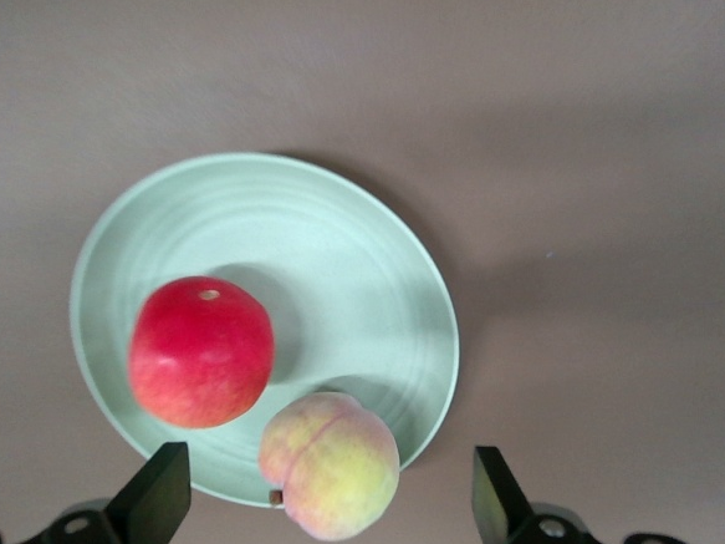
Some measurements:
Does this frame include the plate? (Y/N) Y
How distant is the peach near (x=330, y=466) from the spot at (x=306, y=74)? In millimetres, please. 203 millimeters
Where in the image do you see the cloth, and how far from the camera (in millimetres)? Can't see any cloth
